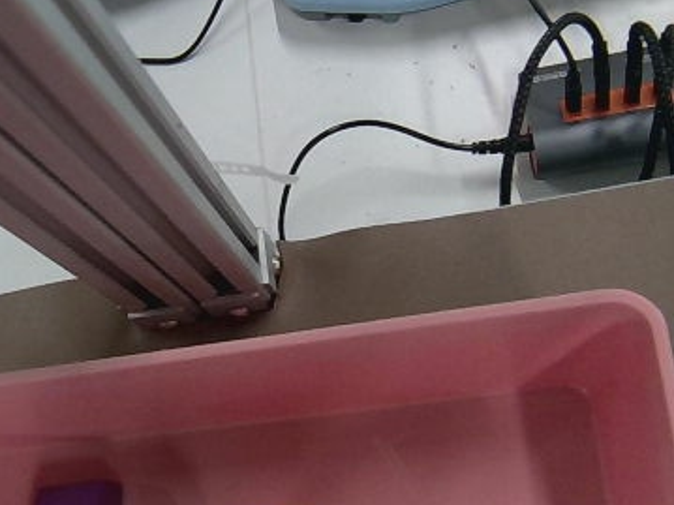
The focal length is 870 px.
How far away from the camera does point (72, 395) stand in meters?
0.312

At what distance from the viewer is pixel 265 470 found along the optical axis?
14.35 inches

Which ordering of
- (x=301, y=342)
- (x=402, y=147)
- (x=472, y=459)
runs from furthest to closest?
(x=402, y=147), (x=472, y=459), (x=301, y=342)

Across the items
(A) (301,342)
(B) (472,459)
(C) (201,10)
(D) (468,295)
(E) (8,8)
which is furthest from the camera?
(C) (201,10)

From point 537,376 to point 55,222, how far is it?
0.190 meters

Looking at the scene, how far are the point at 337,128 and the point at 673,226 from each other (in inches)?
8.66

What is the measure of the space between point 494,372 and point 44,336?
0.211 meters

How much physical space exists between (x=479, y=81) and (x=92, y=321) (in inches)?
10.67

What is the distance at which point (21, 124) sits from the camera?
0.218 m

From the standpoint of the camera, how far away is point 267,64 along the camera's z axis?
557mm

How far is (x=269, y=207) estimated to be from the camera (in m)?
0.523

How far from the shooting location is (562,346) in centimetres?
30.5

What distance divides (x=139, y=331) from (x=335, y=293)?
3.61 inches

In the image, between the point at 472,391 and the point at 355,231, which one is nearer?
the point at 472,391

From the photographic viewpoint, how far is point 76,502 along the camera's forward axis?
347mm

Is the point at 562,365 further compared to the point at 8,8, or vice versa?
the point at 562,365

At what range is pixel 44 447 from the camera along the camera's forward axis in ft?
1.255

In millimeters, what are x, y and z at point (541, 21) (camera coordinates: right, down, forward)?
(121, -136, 533)

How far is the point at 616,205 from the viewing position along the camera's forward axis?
14.89 inches

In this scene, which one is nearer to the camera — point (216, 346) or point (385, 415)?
point (216, 346)

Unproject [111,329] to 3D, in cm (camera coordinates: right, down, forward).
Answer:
(-10.4, 3.6, 39.6)

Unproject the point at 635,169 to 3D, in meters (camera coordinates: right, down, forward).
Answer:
(0.158, -0.043, 0.475)

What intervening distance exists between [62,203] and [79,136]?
3.6 cm
